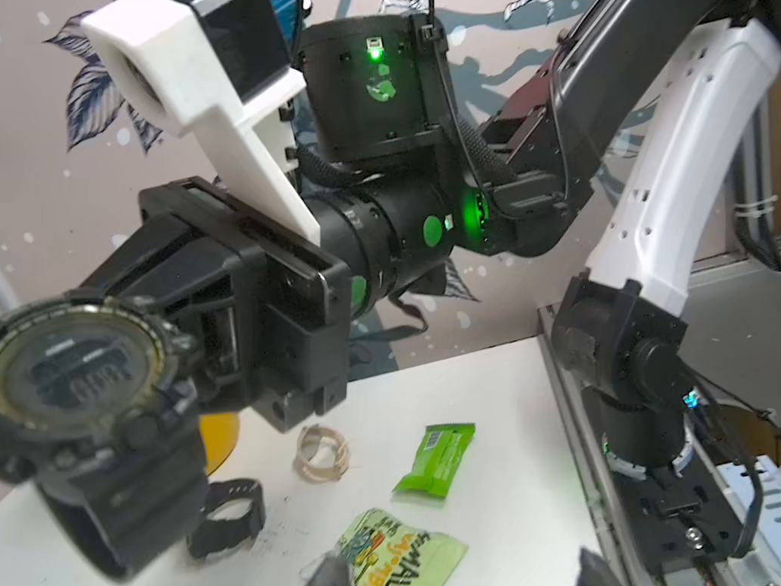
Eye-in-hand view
Which side, right or left, should the arm veer to deliberately nudge the black watch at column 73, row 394?
Left

Suppose a cable pulls the pale green snack packet at column 402, row 562 and the black watch toward the lens at the same speed. Does the pale green snack packet at column 402, row 562 arrive first?
No

To slide the pale green snack packet at column 402, row 562 toward the black watch, which way should I push it, right or left, from the camera's view?
Left

